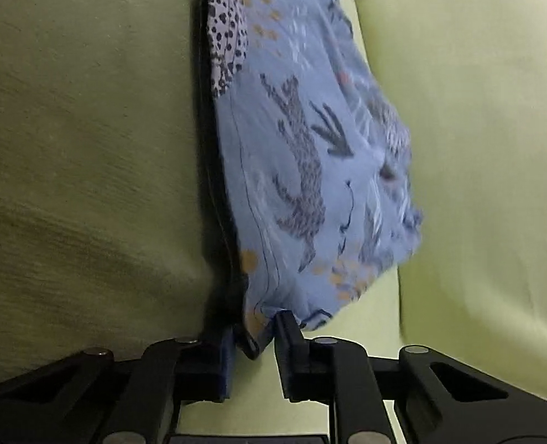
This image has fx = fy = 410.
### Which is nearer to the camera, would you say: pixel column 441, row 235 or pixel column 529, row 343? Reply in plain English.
Pixel column 529, row 343 is in front.

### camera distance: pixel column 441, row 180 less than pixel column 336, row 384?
no

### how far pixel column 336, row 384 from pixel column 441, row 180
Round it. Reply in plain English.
~20 inches

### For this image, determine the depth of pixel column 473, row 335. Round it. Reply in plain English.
It's 18 inches away.

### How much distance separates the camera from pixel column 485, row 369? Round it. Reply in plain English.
It's 18 inches away.

